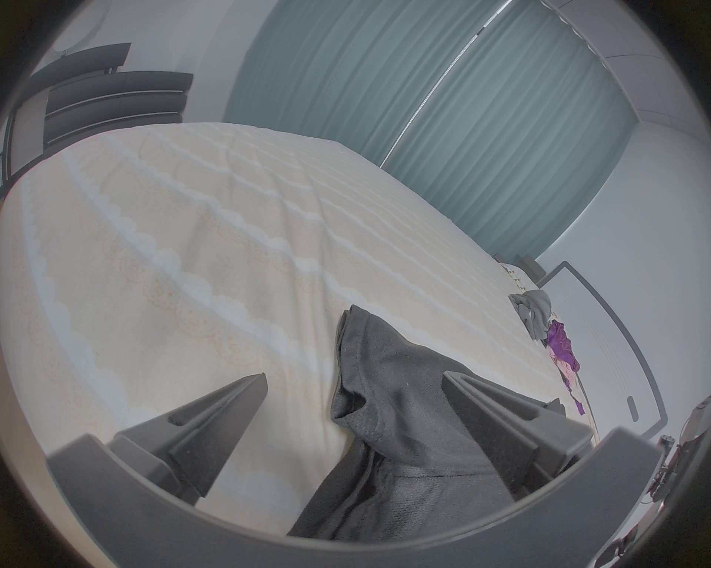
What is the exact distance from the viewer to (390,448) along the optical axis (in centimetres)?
8.7

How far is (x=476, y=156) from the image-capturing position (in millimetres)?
1120

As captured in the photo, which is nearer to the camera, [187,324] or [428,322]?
[187,324]

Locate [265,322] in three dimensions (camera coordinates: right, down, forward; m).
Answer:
(-0.058, 0.025, 0.117)

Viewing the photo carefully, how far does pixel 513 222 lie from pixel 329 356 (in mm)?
1924

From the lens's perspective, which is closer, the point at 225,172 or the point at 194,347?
the point at 194,347

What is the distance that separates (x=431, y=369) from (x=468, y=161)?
1.629m

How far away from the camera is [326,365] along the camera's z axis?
120mm

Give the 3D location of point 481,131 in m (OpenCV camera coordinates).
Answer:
(0.936, -1.127, 1.002)

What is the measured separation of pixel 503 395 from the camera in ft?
0.186

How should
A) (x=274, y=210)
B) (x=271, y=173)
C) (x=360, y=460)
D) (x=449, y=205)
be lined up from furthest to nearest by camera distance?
(x=449, y=205)
(x=271, y=173)
(x=274, y=210)
(x=360, y=460)

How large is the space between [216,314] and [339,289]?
0.338 ft

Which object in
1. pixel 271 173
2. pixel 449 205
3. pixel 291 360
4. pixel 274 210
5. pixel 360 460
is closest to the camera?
pixel 360 460

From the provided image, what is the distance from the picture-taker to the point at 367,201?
0.397 meters

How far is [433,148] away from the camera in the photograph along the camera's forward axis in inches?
46.12

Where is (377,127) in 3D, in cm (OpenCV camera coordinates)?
(17.3, -115.7, 116.2)

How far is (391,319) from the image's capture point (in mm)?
188

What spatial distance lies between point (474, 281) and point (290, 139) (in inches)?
27.22

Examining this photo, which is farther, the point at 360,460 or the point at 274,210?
the point at 274,210

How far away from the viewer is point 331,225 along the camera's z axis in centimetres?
24.5

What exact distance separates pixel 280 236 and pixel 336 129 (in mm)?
1552

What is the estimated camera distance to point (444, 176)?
1264 mm

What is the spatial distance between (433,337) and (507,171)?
171.1cm
